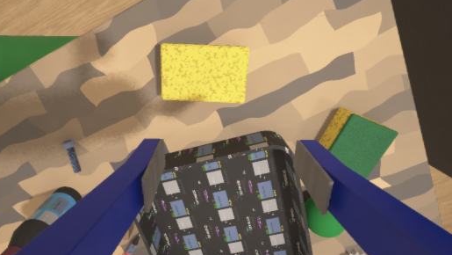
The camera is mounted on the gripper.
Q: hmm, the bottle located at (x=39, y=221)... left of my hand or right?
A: left
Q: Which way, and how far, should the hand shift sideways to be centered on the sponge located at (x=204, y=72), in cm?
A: left: 1.8 cm
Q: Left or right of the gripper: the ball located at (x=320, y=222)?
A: right
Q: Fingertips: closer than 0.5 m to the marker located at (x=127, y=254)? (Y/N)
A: Y
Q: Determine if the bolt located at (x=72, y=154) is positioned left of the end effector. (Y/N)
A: Y
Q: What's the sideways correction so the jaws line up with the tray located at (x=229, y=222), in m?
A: right: 0.021 m
